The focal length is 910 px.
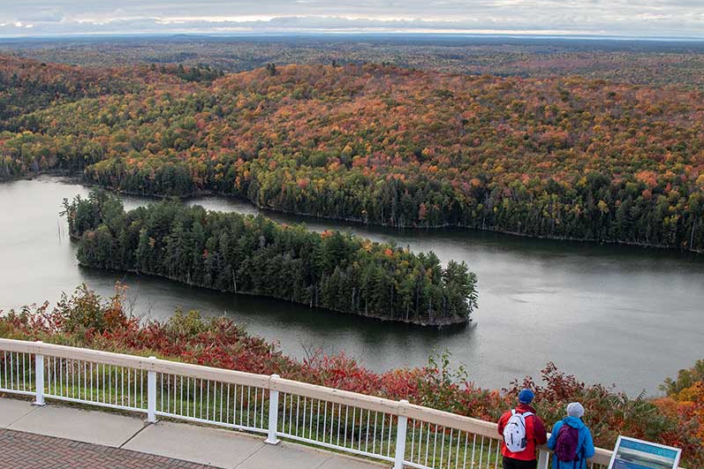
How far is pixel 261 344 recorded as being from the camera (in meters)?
22.0

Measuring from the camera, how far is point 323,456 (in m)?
10.8

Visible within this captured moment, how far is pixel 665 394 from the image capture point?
38.0 meters

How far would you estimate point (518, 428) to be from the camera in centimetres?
890

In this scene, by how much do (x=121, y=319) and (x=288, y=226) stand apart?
5354cm

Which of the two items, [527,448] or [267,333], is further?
[267,333]

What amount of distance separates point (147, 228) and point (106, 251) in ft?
13.1

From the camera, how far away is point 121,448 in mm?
10630

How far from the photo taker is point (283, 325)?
59527 mm

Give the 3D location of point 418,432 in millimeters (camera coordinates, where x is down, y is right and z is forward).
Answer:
(2818, 919, 12909)

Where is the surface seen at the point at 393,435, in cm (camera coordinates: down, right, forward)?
(326, 65, 1462)

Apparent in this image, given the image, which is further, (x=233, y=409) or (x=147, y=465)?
(x=233, y=409)

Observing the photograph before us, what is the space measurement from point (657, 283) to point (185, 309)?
127 feet

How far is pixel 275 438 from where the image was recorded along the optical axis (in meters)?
11.0

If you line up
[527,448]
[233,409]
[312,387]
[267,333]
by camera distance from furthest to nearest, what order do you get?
[267,333] > [233,409] > [312,387] > [527,448]

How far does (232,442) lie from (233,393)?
3.50m

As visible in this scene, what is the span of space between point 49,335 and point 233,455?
691cm

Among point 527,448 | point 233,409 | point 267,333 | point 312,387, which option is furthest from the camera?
point 267,333

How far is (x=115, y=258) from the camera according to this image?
74.3 m

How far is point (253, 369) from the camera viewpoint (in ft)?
48.6

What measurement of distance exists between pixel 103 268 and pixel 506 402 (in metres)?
65.6

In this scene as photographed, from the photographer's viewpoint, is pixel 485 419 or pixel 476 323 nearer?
pixel 485 419

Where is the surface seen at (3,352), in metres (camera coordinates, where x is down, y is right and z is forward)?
(1.68, -4.93, 12.35)
